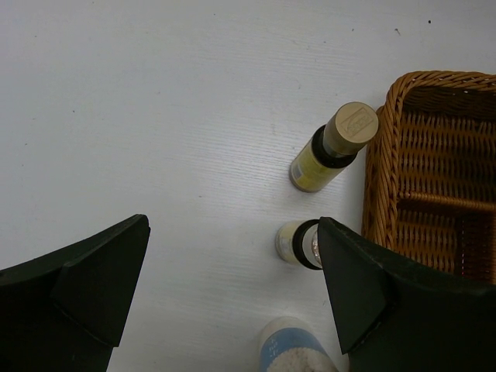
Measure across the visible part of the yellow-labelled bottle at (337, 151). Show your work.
Real size ≈ 3.5 cm
Endpoints: (316, 130), (349, 163)
Size in the image = √((349 − 316)² + (163 − 130)²) = 47 px
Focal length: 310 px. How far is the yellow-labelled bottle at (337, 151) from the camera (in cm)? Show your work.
Depth = focal length × real size / size in the image = 310 × 3.5 / 47 = 23.1 cm
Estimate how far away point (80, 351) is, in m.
0.091
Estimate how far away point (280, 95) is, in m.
0.352
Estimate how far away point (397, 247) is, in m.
0.314
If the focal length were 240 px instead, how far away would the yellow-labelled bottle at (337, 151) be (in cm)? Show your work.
Depth = focal length × real size / size in the image = 240 × 3.5 / 47 = 17.9 cm
